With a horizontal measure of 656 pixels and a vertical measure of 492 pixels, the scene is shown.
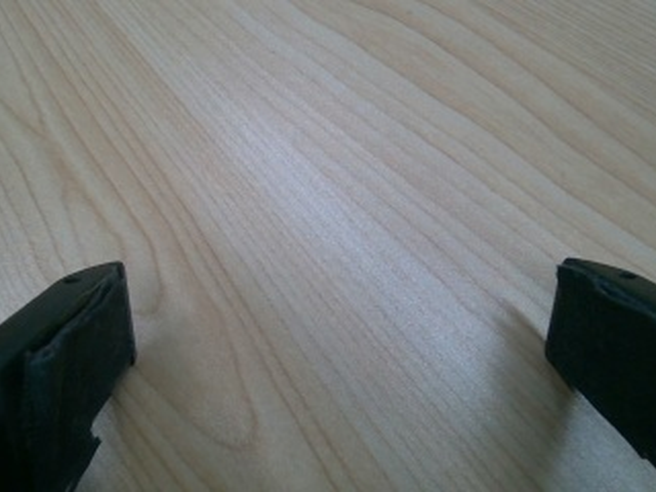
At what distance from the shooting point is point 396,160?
0.122 metres

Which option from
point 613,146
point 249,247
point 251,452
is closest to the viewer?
point 251,452

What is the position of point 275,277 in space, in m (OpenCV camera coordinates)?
(-0.012, 0.007, 0.104)

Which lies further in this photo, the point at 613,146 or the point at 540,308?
the point at 613,146

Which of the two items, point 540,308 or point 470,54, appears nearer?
point 540,308

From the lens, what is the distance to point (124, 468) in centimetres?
8.4

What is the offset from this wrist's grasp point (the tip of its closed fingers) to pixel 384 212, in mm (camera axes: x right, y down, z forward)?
(13, -15, 1)

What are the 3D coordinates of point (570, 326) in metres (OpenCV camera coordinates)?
(0.043, 0.014, 0.081)

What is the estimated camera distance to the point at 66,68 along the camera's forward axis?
5.20 inches

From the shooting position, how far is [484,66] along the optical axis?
0.462 ft

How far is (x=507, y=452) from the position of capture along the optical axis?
90 mm

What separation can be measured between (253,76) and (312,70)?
0.018 meters

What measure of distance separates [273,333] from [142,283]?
33mm

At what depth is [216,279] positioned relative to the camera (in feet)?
0.338

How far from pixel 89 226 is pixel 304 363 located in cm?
6.4

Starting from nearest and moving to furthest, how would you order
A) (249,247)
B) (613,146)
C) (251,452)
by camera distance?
(251,452), (249,247), (613,146)

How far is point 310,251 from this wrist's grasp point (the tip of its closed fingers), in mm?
9

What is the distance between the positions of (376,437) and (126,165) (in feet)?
0.301

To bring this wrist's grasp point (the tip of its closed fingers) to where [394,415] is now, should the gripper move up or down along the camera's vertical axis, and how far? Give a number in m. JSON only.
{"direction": "down", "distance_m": 0.028}

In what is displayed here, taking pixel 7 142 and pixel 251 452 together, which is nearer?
pixel 251 452

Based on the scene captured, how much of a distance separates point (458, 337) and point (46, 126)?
0.406 ft

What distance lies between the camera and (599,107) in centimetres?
13.5

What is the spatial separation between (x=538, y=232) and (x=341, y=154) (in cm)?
5.4

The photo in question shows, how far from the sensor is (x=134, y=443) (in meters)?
0.086

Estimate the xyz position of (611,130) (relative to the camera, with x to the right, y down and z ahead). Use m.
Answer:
(0.080, -0.033, 0.131)

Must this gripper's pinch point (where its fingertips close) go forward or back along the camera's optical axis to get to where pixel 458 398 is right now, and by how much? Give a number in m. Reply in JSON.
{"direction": "back", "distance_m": 0.019}

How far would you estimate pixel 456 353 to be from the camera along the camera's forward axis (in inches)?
3.88
